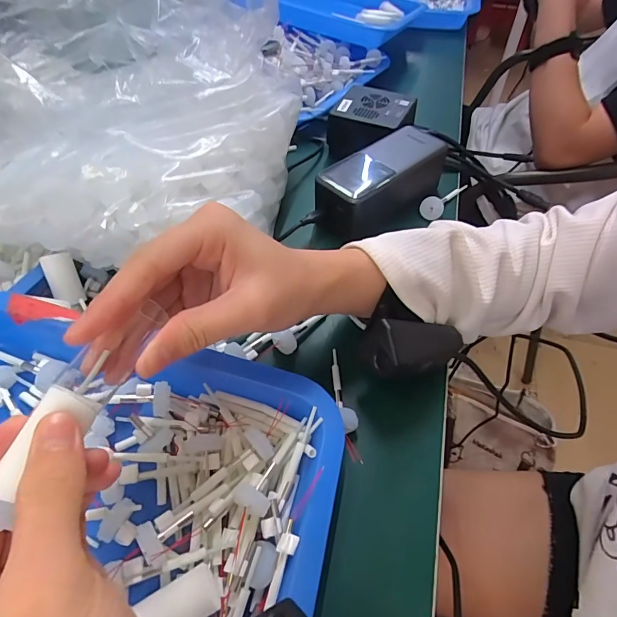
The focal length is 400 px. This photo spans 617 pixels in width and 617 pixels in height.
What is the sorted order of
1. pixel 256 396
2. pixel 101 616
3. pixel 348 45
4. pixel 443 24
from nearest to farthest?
pixel 101 616 → pixel 256 396 → pixel 348 45 → pixel 443 24

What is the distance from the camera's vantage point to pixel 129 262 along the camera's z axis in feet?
0.538

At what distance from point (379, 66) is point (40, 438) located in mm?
562

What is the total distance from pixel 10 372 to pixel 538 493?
462 mm

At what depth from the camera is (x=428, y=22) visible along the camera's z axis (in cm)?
65.0

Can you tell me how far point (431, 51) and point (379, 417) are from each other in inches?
24.24

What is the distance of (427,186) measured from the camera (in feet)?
1.313

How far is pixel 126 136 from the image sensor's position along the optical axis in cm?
28.9

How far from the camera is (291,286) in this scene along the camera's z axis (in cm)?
20.0

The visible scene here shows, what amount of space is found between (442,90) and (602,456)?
3.141 feet

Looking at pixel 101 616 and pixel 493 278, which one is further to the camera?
pixel 493 278

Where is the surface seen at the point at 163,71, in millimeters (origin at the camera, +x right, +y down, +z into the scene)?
(-143, -234, 391)

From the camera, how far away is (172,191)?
0.291 metres

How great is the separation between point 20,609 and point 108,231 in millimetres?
233

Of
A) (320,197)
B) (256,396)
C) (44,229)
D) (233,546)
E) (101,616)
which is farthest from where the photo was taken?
(320,197)

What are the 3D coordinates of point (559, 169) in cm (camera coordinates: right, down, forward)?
(38.6, -21.4, 61.0)

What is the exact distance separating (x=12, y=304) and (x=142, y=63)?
0.270 m

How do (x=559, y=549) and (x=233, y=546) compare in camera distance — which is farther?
(x=559, y=549)

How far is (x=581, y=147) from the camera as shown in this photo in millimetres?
583

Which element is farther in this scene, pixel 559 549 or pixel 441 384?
pixel 559 549

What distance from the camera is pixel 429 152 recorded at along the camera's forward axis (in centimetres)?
36.2

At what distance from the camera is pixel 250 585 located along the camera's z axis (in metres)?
0.199

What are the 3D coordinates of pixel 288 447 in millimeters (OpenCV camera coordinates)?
(-12, 81, 232)
